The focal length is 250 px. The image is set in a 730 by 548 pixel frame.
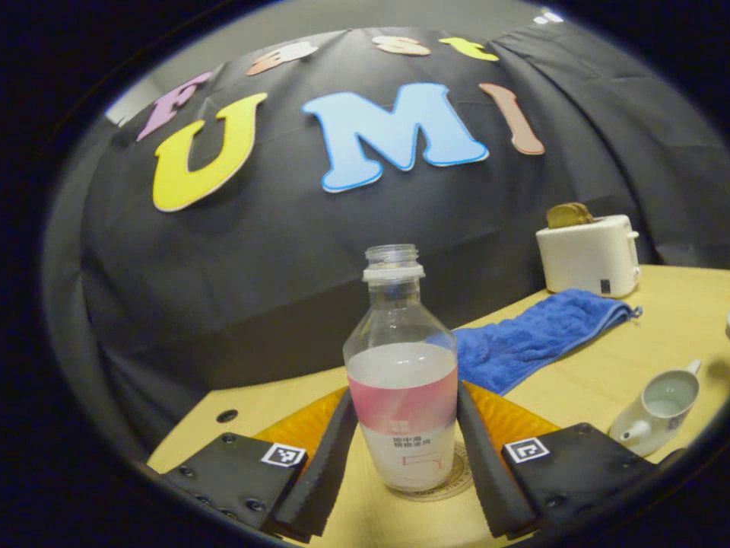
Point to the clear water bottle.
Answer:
[404, 380]

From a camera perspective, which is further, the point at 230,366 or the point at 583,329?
the point at 230,366

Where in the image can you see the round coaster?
[450, 487]

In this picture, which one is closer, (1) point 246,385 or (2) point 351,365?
(2) point 351,365

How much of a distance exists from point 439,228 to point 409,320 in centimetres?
44.2

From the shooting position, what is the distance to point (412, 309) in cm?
11.6

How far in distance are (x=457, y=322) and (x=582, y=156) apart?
85.0 centimetres

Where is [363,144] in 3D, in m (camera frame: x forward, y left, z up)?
(0.493, 0.013, 0.339)

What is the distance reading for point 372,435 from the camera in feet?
0.366

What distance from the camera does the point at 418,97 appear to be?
49.1 centimetres

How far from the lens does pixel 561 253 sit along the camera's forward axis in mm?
403

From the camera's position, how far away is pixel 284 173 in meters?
0.494

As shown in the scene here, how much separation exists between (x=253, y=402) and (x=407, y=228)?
0.564 metres

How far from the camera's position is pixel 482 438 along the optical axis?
6.9 centimetres

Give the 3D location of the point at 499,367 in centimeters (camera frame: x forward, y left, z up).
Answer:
(29.7, -19.7, -16.0)

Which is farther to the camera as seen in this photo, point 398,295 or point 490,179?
point 490,179

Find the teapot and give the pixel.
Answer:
(658,411)

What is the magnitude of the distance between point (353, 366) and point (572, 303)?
43.3cm

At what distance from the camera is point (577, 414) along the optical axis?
13.8 cm

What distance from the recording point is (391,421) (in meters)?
0.102
